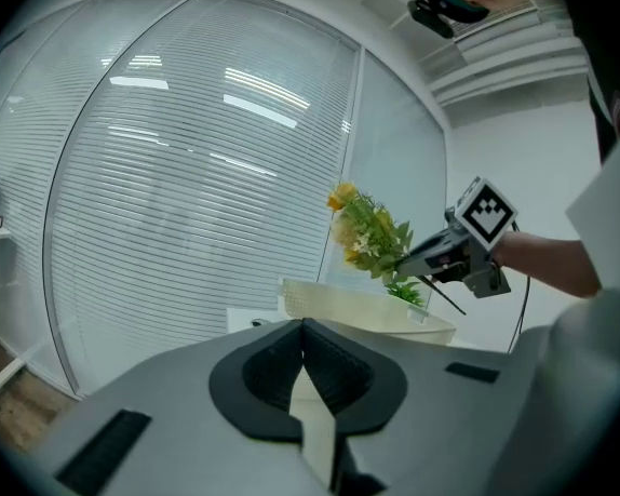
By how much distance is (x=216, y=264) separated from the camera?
0.452 meters

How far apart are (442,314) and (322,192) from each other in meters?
1.307

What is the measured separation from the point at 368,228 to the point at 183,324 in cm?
59.1

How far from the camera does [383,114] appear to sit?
0.725 m

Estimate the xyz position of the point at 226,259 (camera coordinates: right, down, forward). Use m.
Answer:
(-0.257, 0.037, 0.465)

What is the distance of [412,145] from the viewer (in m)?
0.856

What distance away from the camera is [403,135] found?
2.657ft

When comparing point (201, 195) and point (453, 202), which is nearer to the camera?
point (201, 195)

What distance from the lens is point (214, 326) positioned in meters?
0.458

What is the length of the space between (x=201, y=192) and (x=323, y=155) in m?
0.460

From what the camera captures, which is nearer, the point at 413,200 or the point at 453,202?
the point at 413,200

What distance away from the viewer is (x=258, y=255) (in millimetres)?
511

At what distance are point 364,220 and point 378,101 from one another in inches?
39.07

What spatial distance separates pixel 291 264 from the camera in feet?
1.852

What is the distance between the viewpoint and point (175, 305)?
40.0cm

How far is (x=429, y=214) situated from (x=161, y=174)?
4.680 feet

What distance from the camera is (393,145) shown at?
2.516ft

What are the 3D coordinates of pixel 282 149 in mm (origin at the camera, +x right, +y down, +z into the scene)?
(-94, -344, 511)

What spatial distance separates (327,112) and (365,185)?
359mm

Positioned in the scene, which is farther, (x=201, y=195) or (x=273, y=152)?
(x=273, y=152)

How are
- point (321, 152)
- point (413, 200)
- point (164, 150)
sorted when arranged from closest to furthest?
point (164, 150)
point (321, 152)
point (413, 200)

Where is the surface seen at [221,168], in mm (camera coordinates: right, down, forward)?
(-270, -247, 431)

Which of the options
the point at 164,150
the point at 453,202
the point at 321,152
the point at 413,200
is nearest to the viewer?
the point at 164,150
